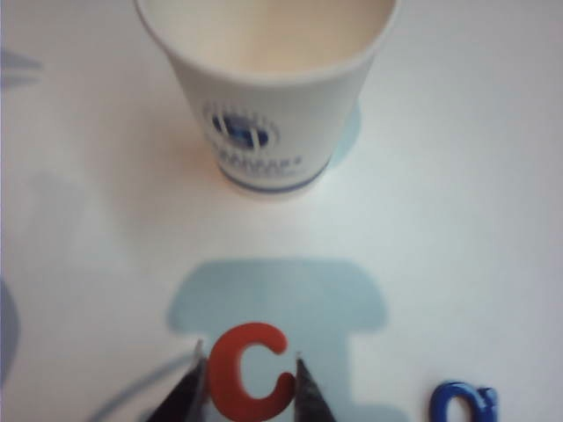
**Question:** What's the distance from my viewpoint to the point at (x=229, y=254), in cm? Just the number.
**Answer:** 16.8

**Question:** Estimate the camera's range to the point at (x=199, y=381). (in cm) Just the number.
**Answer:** 8.6

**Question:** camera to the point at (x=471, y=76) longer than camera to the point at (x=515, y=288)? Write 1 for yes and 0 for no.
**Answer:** 1

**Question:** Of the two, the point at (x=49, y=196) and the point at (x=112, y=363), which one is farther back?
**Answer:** point at (x=49, y=196)

